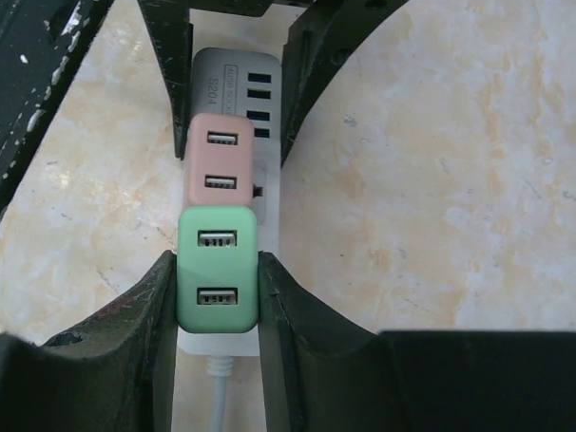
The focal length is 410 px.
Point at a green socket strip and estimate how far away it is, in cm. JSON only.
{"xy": [218, 252], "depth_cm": 12.9}
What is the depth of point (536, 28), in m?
0.273
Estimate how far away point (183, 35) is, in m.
0.165
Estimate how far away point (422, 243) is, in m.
0.241
